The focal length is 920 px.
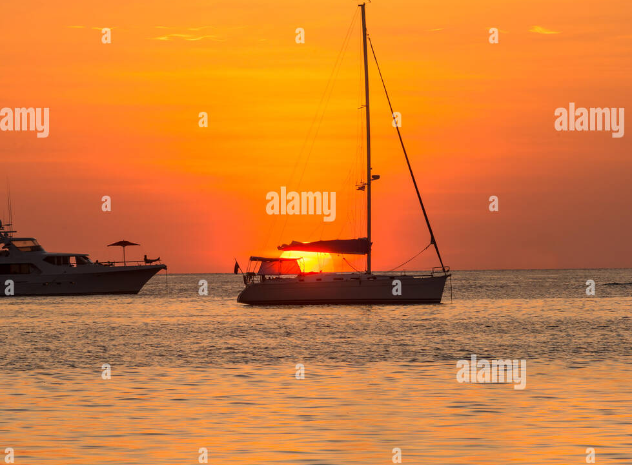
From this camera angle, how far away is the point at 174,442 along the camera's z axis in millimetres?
17637

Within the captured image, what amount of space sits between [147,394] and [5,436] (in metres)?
7.75

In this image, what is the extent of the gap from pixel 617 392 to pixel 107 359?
21.3m

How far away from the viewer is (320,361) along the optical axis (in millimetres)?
36184

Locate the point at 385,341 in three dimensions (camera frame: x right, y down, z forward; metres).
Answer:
(3.44, 5.46, 46.14)

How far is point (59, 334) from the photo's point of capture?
5490cm

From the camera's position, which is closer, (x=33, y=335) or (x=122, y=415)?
(x=122, y=415)

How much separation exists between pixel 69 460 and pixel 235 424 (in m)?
4.72

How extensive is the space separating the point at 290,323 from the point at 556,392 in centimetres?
4075

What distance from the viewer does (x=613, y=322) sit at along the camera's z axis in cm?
6616

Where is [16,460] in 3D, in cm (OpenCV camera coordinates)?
(-515, 391, 1579)

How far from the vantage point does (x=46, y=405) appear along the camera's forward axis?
2338 centimetres

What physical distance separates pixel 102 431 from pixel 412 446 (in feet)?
21.2

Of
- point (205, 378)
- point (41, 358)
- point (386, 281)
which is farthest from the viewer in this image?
point (386, 281)

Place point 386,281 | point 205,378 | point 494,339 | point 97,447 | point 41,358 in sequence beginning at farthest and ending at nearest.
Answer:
point 386,281 > point 494,339 > point 41,358 > point 205,378 > point 97,447

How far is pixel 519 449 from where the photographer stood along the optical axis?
54.9 ft

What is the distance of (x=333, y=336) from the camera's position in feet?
169

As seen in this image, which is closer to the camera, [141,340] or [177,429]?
[177,429]

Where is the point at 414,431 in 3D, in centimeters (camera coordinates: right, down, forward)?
(201, 404, 1882)

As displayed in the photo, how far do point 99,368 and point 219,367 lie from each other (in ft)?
14.5

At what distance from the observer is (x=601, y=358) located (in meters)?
37.1

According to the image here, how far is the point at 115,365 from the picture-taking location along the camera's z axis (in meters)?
35.2

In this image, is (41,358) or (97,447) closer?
(97,447)
